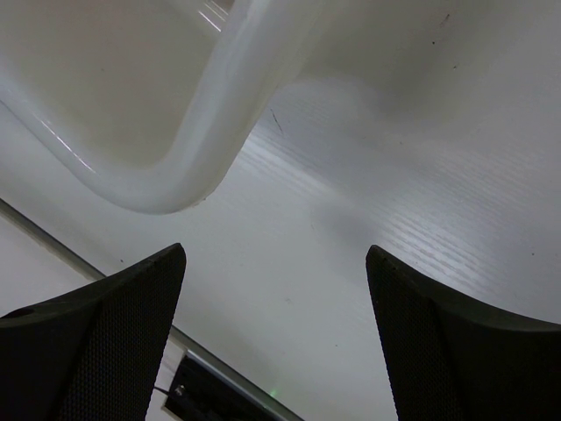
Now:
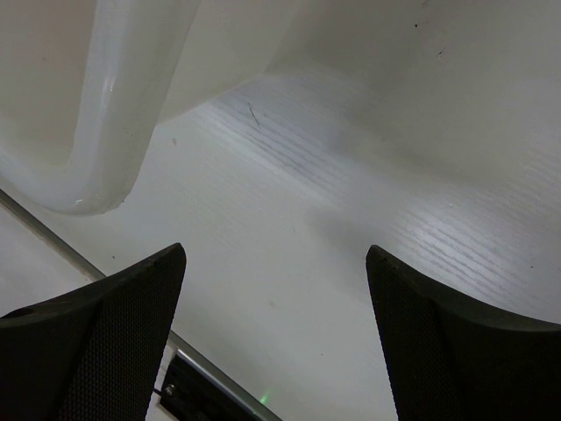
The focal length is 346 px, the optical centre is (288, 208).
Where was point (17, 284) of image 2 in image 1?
[9, 292]
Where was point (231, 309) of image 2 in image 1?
[245, 306]
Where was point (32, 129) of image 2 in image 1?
[105, 135]
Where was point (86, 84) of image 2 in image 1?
[194, 97]
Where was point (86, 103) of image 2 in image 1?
[191, 113]
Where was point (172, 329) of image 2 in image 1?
[177, 329]
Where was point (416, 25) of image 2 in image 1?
[434, 42]
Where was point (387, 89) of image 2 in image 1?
[405, 98]
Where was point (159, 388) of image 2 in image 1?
[166, 389]
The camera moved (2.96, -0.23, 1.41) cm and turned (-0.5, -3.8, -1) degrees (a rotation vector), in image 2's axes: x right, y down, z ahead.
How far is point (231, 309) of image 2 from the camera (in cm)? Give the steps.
In image 1: (245, 306)
Lens distortion: small
Without the rotation = (245, 306) rotated by (0.5, 3.8, 1) degrees = (267, 302)
Parallax in x = 267 - 231 = 36 px
Pixels from centre = 267 - 288 = -21 px
Depth = (focal length × move right - pixels from centre × move ahead) / parallax = (346 × 2.96 - (-21) × 1.41) / 36 = (1024.16 - (-29.61)) / 36 = 1053.77 / 36 = 29.3 cm
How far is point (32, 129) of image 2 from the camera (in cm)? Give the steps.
In image 1: (105, 135)
Lens distortion: small
Without the rotation = (105, 135) rotated by (0.5, 3.8, 1) degrees = (134, 131)
Parallax in x = 134 - 32 = 102 px
Pixels from centre = 134 - 288 = -154 px
Depth = (focal length × move right - pixels from centre × move ahead) / parallax = (346 × 2.96 - (-154) × 1.41) / 102 = (1024.16 - (-217.14)) / 102 = 1241.3 / 102 = 12.2 cm
